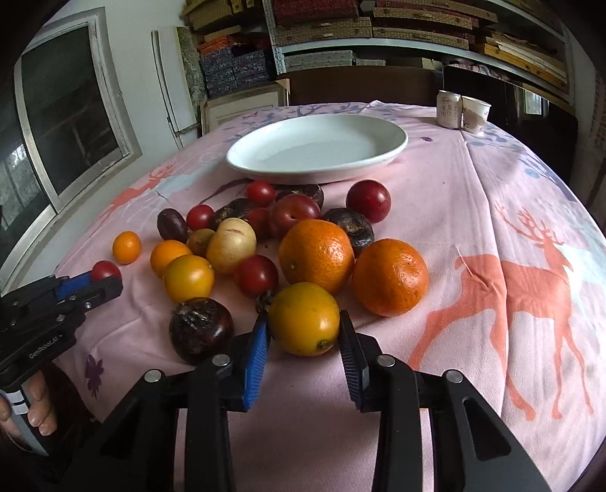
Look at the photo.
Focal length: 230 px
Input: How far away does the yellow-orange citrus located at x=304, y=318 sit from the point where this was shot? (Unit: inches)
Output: Looks like 4.2 in.
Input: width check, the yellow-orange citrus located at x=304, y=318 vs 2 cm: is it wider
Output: yes
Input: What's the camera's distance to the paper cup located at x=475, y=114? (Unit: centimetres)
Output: That's 33.7 cm.
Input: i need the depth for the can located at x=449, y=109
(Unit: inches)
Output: I'd estimate 14.7 in.
